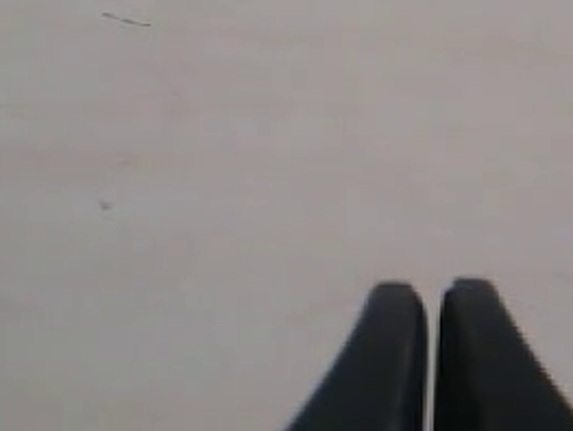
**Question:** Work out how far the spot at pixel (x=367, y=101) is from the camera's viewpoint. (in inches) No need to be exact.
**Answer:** Roughly 17 inches from the viewpoint.

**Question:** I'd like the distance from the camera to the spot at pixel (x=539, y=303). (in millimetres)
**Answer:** Its depth is about 350 millimetres.

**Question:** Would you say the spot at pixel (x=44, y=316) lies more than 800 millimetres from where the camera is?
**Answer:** no

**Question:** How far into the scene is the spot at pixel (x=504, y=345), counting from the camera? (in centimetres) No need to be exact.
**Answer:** Roughly 10 centimetres from the viewpoint.

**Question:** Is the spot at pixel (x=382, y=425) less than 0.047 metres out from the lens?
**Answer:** no

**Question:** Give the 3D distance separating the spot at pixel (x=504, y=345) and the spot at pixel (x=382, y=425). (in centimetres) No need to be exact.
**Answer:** Somewhere around 2 centimetres.

